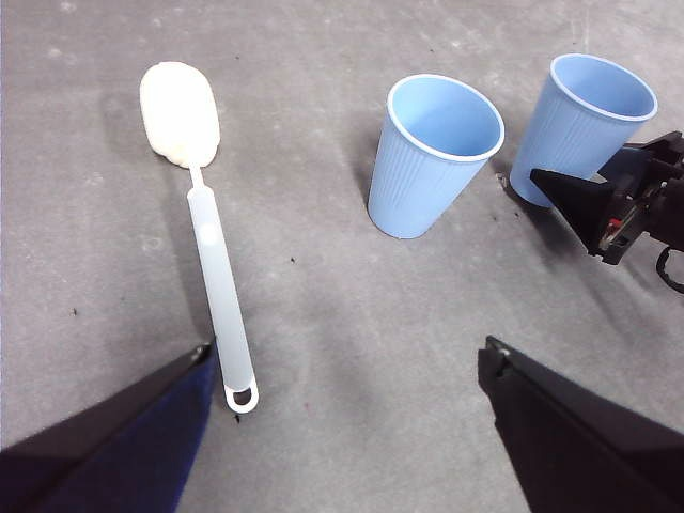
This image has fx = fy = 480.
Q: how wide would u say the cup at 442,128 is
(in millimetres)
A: roughly 71 mm
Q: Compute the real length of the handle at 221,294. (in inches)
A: Best guess, 6.3 in.
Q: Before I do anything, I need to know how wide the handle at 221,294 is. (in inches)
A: Around 0.7 in across.
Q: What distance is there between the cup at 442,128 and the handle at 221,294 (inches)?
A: I get 8.0 in.
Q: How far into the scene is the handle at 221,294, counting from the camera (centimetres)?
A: Roughly 31.9 cm.
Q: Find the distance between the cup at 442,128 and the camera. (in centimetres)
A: Somewhere near 36.7 cm.
